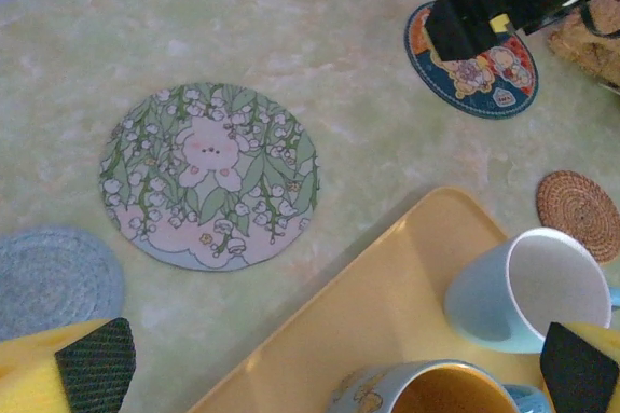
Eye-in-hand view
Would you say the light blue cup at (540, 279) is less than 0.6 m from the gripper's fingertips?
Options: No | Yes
Yes
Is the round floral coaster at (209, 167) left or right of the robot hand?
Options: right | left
left
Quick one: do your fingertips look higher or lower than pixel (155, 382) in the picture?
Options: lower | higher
higher
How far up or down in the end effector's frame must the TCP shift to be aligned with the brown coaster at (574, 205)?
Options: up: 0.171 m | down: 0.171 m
down: 0.171 m
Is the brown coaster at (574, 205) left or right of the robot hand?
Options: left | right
right
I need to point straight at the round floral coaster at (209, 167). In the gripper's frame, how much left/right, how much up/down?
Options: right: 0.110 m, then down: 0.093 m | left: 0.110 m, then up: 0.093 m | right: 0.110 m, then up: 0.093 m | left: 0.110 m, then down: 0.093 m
left: 0.110 m, then down: 0.093 m
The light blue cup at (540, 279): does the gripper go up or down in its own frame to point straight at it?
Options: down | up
down
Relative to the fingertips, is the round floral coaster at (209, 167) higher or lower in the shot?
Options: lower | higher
higher
